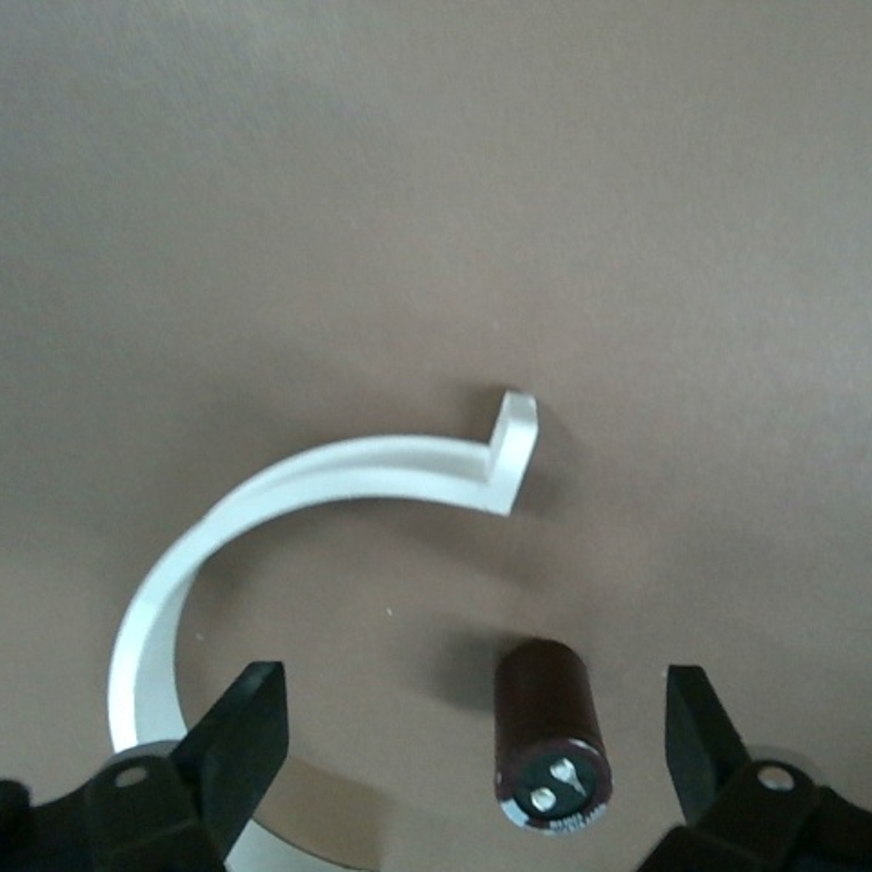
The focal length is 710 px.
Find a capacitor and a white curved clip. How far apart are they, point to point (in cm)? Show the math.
Capacitor: at (551, 742), depth ≈ 17.6 cm
White curved clip: at (306, 500), depth ≈ 17.2 cm
Gap in the image plane ≈ 8.5 cm
Depth gap = 17.6 - 17.2 = 0.4 cm
Straight-line distance = sqrt(gap in the image plane^2 + depth gap^2) = sqrt(8.5^2 + 0.4^2) = 8.5 cm
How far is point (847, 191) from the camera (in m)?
0.179
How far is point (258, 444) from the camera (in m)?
0.193
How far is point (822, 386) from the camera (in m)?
0.193
